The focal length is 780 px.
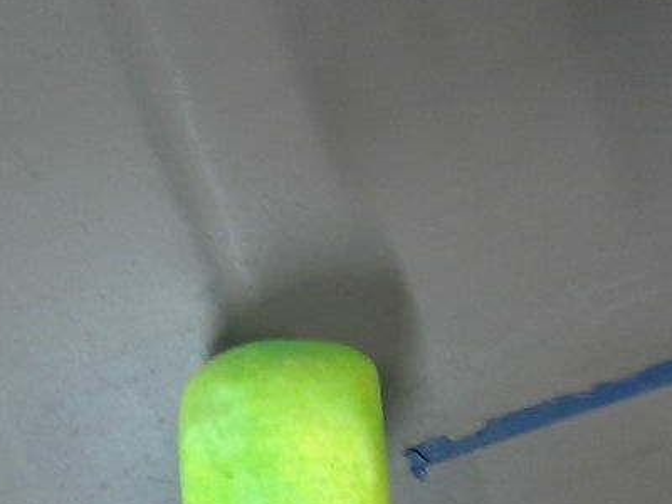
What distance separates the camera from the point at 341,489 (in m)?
0.237

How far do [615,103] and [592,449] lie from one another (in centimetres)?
13.3

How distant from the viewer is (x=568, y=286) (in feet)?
0.960

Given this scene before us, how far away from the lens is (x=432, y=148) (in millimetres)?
280

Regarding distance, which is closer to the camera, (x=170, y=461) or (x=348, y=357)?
(x=348, y=357)

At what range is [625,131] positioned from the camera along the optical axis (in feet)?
0.926

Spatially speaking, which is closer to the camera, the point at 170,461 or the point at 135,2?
the point at 135,2

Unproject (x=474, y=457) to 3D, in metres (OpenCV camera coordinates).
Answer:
(0.055, 0.081, 0.305)

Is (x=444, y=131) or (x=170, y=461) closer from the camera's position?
(x=444, y=131)

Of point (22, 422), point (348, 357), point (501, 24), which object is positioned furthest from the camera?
point (22, 422)

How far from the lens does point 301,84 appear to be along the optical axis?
0.896 feet

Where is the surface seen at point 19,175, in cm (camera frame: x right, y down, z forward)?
(-11.3, -2.7, 27.4)

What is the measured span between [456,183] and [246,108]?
79mm

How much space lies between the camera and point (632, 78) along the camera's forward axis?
0.914ft

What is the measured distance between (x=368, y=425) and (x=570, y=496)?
116 millimetres

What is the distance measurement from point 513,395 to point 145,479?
0.148 m

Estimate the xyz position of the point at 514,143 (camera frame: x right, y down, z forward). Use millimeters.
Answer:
(63, -38, 281)

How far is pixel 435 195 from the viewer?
0.283m

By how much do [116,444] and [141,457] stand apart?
0.011 meters

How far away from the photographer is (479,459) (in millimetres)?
305

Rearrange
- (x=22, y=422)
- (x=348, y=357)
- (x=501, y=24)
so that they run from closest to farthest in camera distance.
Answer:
(x=348, y=357)
(x=501, y=24)
(x=22, y=422)

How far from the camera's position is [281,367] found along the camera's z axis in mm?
240

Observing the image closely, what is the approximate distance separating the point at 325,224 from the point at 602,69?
110mm
